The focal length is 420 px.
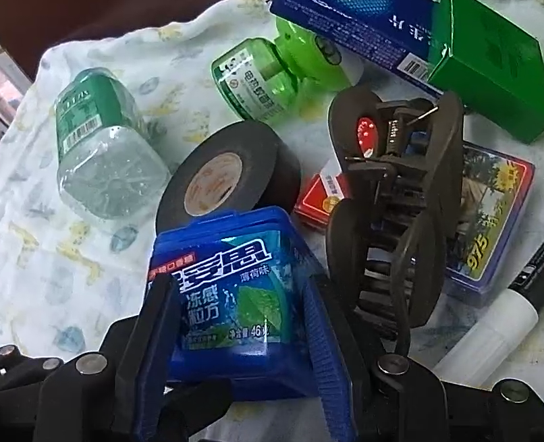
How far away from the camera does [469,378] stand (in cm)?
11.7

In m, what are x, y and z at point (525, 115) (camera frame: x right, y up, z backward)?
(0.108, 0.041, -0.148)

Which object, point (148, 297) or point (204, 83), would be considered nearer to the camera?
point (148, 297)

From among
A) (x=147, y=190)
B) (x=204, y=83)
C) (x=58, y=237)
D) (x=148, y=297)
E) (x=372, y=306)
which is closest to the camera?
(x=148, y=297)

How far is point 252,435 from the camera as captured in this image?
0.146m

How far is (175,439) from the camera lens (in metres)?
0.105

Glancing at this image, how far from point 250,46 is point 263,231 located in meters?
0.118

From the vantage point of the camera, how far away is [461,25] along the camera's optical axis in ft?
0.483

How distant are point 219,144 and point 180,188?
30 millimetres

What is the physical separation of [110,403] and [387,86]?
7.88 inches

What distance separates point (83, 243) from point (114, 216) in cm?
3.5

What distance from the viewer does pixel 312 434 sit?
5.47 inches

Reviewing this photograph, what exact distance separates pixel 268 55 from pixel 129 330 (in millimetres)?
159

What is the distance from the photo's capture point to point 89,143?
19.7 centimetres

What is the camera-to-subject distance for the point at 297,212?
0.175 meters

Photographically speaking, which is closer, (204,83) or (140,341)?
(140,341)

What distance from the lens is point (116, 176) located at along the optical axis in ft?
0.678

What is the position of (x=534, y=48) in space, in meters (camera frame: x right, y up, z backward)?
(0.131, 0.080, -0.161)

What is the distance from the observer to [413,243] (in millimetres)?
115

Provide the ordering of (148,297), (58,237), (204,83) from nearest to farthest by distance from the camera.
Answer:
1. (148,297)
2. (58,237)
3. (204,83)

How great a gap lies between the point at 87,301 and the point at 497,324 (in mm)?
202

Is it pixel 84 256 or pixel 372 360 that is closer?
pixel 372 360

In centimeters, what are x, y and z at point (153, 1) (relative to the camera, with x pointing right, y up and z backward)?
(-9.7, 18.2, -30.0)
